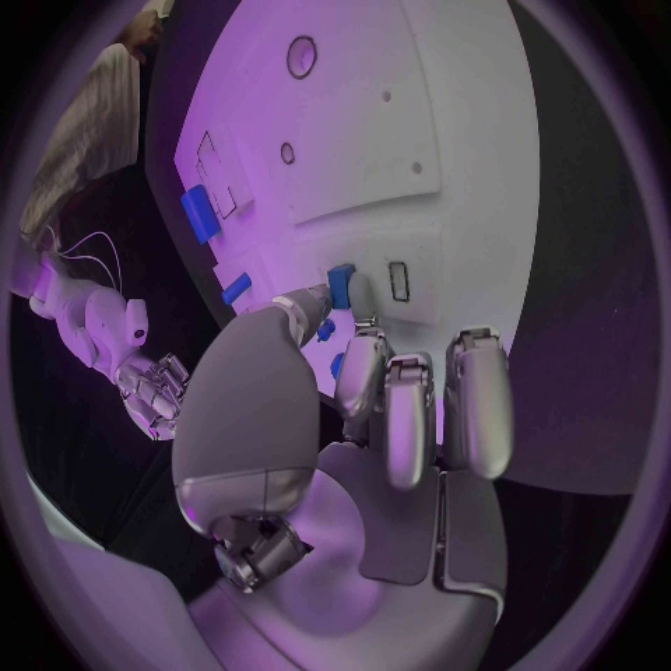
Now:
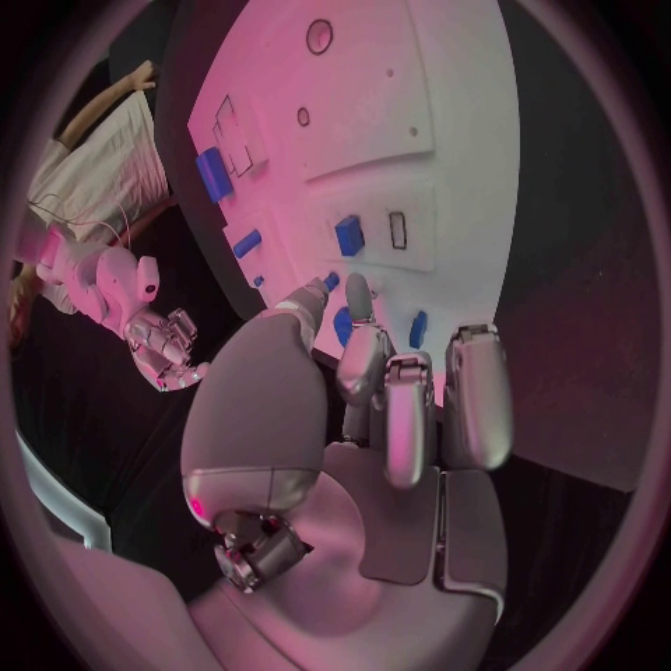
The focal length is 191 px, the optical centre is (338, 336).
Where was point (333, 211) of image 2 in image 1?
[325, 258]
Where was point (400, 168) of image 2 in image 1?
[401, 210]
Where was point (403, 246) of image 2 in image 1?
[405, 298]
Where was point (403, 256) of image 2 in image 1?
[405, 308]
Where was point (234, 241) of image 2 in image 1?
[225, 282]
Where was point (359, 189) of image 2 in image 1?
[354, 235]
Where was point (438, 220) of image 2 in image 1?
[444, 268]
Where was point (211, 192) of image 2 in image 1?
[198, 232]
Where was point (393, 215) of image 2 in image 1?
[393, 265]
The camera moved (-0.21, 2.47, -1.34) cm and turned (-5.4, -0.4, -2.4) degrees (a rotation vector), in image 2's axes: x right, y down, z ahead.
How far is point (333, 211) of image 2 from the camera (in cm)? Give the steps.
Same point in image 1: (325, 258)
Lens distortion: too large to triangulate
Depth by eye ~ 15.2 cm
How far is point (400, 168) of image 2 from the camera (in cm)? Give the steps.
Same point in image 1: (401, 210)
Lens distortion: too large to triangulate
Depth by eye ~ 10.5 cm
